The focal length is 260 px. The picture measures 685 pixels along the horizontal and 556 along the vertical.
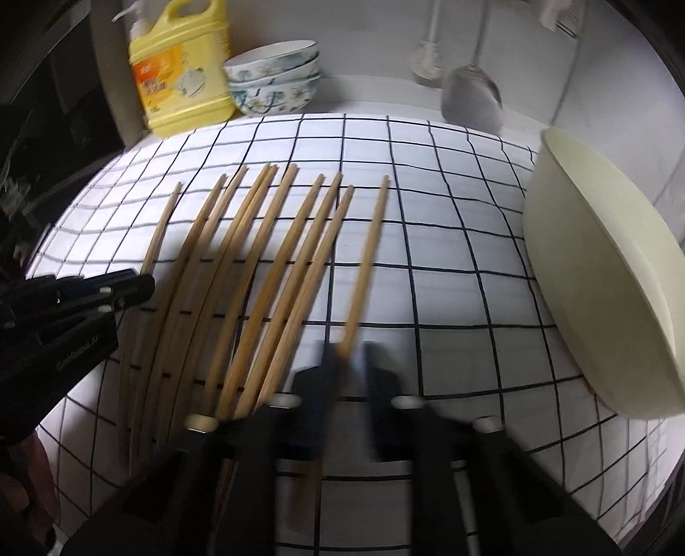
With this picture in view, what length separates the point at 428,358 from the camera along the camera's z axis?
0.128 metres

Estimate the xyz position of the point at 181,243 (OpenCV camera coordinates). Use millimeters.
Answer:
(-118, -35, 164)

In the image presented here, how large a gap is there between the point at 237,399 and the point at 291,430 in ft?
0.183

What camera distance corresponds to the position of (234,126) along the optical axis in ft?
0.793

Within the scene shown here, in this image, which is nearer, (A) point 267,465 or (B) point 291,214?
(A) point 267,465

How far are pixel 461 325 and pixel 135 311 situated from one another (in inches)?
8.01

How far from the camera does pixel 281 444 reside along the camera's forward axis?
6.6 cm

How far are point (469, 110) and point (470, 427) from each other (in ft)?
1.161

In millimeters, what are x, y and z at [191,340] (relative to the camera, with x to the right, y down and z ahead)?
(-84, 27, 126)

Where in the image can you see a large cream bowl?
(600, 274)

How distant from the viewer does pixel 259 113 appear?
0.817ft

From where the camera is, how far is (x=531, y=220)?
15.2cm

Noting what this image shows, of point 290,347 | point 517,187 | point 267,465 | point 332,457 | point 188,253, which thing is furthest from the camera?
point 517,187

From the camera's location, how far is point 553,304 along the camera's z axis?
0.427ft

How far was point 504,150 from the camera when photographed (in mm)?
235

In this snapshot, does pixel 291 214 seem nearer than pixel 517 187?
Yes

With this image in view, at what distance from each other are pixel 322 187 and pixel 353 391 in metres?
0.152

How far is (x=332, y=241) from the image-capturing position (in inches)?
6.48
